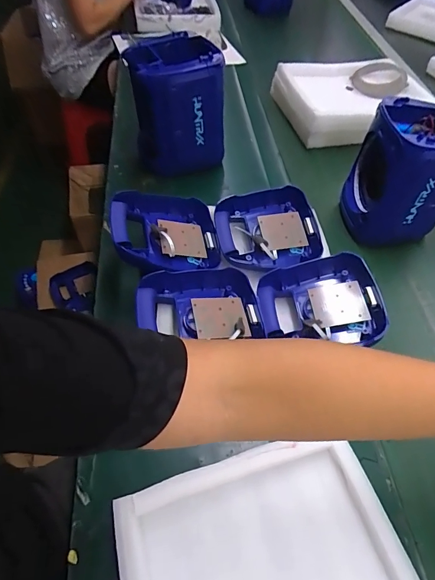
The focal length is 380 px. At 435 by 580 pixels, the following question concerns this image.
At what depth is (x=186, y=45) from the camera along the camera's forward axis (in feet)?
2.456

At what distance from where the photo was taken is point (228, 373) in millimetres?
279

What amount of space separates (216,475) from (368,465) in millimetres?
208

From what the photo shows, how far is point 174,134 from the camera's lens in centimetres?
79.4

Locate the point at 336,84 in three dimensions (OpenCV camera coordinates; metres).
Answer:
(0.334, -0.573, 1.077)

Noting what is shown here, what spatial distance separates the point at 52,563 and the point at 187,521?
0.629 ft

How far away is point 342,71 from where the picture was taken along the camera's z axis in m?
1.089

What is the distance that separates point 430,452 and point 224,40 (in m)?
1.349

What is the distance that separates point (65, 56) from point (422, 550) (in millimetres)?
1692

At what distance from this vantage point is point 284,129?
101.1 cm

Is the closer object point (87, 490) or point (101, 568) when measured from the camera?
point (101, 568)

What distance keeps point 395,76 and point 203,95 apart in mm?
626

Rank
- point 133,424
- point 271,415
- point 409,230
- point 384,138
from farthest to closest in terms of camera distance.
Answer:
point 409,230 → point 384,138 → point 271,415 → point 133,424

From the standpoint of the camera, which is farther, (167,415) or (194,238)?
(194,238)

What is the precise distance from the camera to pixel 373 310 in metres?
0.559

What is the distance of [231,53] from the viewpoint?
125.0 centimetres

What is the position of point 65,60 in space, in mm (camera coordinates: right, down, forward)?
(-539, -812, 1405)

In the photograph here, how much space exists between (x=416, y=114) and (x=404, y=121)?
23 millimetres

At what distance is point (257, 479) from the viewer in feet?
1.473

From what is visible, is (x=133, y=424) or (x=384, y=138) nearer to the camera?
(x=133, y=424)

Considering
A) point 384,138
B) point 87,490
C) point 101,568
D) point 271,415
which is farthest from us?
point 384,138

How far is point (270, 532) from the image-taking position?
0.425 metres

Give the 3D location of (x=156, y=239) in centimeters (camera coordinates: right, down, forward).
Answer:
(-10.0, -8.3, 64.0)
